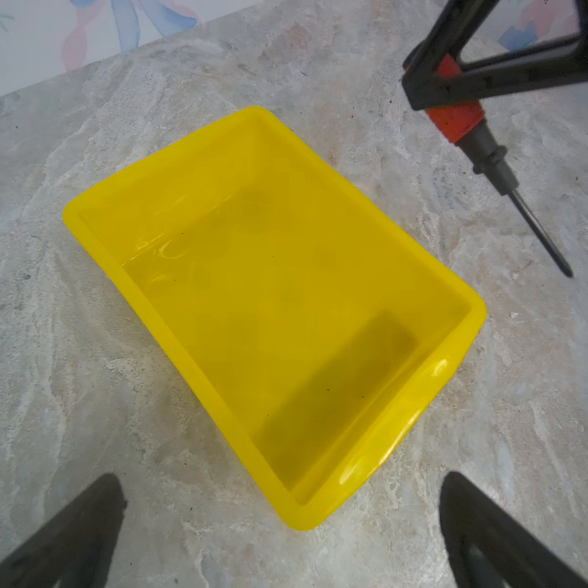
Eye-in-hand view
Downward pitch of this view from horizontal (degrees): 62°
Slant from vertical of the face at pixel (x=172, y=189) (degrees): 1°
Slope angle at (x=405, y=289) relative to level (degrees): 89°
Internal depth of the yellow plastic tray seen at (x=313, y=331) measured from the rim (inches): 2.8 in
